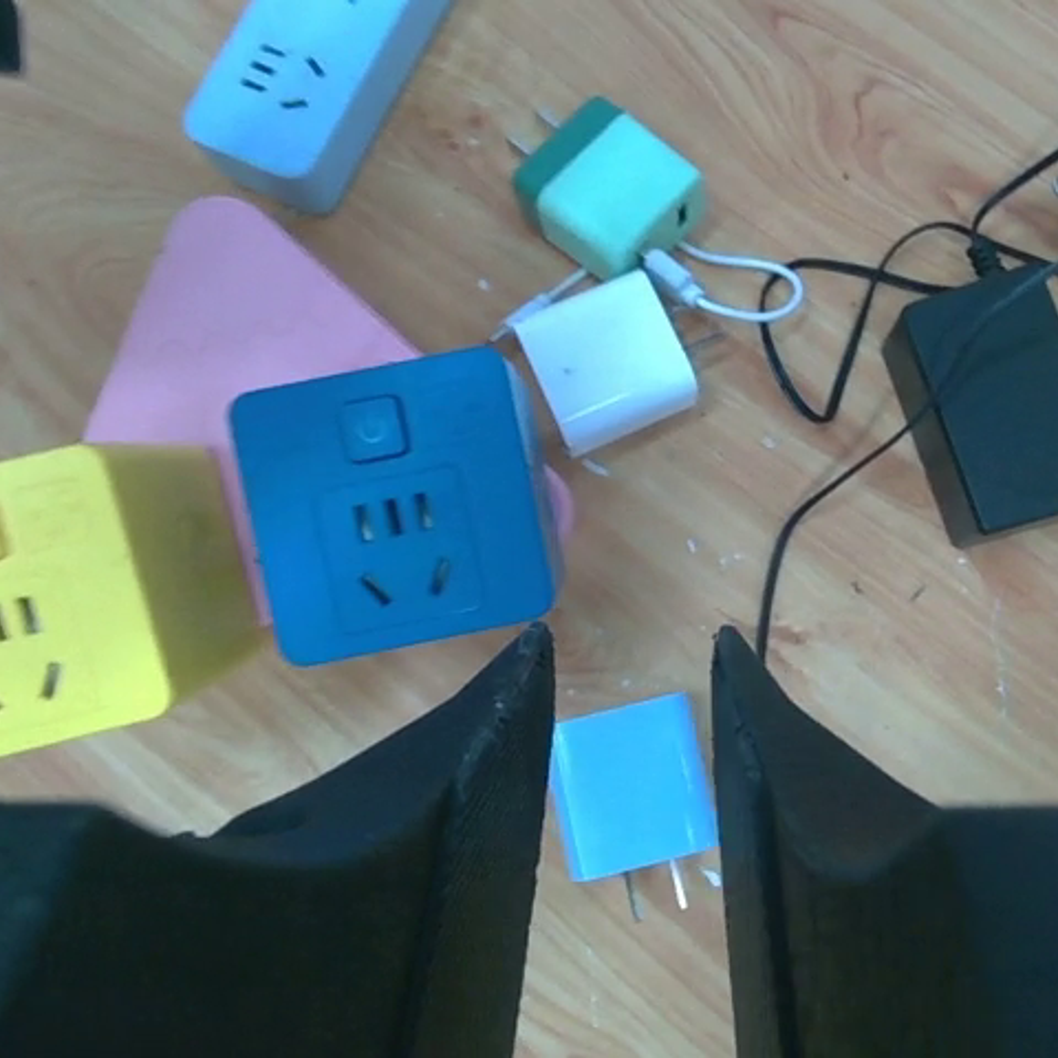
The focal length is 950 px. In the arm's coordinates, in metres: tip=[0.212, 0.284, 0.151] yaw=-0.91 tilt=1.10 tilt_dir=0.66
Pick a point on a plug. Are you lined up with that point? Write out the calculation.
Plug: pixel (34, 578)
Where the gripper would land, going straight down: (646, 695)
Offset right in the image ~ -0.123 m
Offset up in the image ~ 0.017 m
Image right, in the arm's axes = (cos(yaw), sin(yaw)) = (cos(-0.91), sin(-0.91)) = (0.614, -0.790)
Image up, in the arm's axes = (-sin(yaw), cos(yaw)) = (0.790, 0.614)
Move = offset right * image right + offset up * image up = -0.123 * (0.614, -0.790) + 0.017 * (0.790, 0.614) = (-0.062, 0.108) m
Target = tip + move = (0.212, 0.284) + (-0.062, 0.108) = (0.150, 0.392) m
Length of the move = sqrt((-0.062)**2 + 0.108**2) = 0.125 m
Lined up (within 0.02 m)? 0.125 >= 0.02, so no
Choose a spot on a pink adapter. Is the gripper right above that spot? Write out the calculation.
Pink adapter: pixel (247, 325)
Where the gripper would land, going straight down: (646, 695)
Offset right in the image ~ -0.107 m
Offset up in the image ~ 0.095 m
Image right, in the arm's axes = (cos(yaw), sin(yaw)) = (cos(-0.91), sin(-0.91)) = (0.614, -0.790)
Image up, in the arm's axes = (-sin(yaw), cos(yaw)) = (0.790, 0.614)
Move = offset right * image right + offset up * image up = -0.107 * (0.614, -0.790) + 0.095 * (0.790, 0.614) = (0.009, 0.143) m
Target = tip + move = (0.212, 0.284) + (0.009, 0.143) = (0.221, 0.427) m
Length of the move = sqrt(0.009**2 + 0.143**2) = 0.143 m
Lined up (within 0.02 m)? 0.143 >= 0.02, so no
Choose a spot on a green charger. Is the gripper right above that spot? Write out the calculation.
Green charger: pixel (611, 188)
Where the gripper would land, going straight down: (646, 695)
Offset right in the image ~ -0.011 m
Offset up in the image ~ 0.145 m
Image right, in the arm's axes = (cos(yaw), sin(yaw)) = (cos(-0.91), sin(-0.91)) = (0.614, -0.790)
Image up, in the arm's axes = (-sin(yaw), cos(yaw)) = (0.790, 0.614)
Move = offset right * image right + offset up * image up = -0.011 * (0.614, -0.790) + 0.145 * (0.790, 0.614) = (0.108, 0.098) m
Target = tip + move = (0.212, 0.284) + (0.108, 0.098) = (0.320, 0.382) m
Length of the move = sqrt(0.108**2 + 0.098**2) = 0.146 m
Lined up (within 0.02 m)? 0.146 >= 0.02, so no
